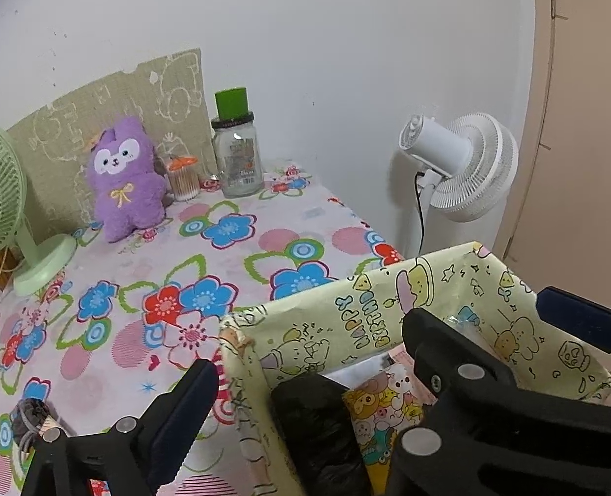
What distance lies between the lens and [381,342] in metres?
0.220

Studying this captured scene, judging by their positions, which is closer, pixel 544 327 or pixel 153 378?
pixel 544 327

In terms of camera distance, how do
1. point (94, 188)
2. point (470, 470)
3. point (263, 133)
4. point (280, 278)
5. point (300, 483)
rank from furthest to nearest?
1. point (263, 133)
2. point (94, 188)
3. point (280, 278)
4. point (300, 483)
5. point (470, 470)

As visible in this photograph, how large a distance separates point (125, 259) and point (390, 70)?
702 mm

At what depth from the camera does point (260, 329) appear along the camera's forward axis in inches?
6.91

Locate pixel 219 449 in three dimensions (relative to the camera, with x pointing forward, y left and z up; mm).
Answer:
(190, 71, -153)

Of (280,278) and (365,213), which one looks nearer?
(280,278)

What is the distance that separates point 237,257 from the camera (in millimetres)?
385

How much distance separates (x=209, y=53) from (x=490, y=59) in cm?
81.9

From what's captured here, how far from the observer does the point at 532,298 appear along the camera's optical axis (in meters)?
0.158

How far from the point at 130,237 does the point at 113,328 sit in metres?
0.214

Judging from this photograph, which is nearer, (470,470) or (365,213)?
(470,470)

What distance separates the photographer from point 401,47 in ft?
1.998

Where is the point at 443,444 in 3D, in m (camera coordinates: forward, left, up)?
(0.045, -0.026, -0.038)

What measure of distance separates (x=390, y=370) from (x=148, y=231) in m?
0.455

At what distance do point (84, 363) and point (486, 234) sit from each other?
1.388m

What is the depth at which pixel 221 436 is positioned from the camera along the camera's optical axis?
0.654 ft

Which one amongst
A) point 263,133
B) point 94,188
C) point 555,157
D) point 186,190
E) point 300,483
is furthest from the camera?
point 555,157

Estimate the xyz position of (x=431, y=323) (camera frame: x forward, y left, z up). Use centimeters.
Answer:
(9.3, -4.2, -2.5)

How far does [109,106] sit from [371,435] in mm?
659

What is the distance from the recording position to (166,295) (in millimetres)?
340

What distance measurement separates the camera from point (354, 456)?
0.502ft

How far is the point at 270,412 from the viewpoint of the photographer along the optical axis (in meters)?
0.162
